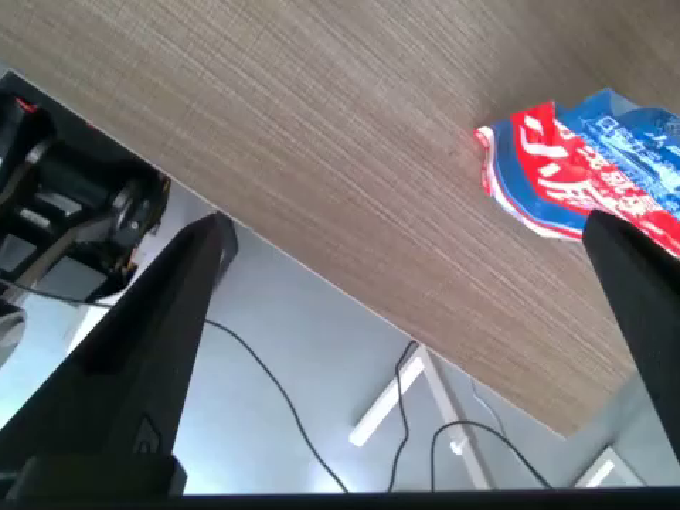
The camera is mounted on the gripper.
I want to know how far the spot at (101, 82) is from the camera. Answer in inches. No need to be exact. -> The spot at (101, 82) sits about 10 in away.
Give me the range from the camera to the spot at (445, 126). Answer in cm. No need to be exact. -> 29 cm, roughly.
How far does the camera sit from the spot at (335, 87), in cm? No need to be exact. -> Estimated at 28 cm.
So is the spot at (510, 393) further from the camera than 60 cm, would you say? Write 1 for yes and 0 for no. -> 0
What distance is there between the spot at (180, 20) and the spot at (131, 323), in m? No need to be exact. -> They're about 0.23 m apart.
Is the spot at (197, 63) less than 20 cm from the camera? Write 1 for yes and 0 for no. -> 0
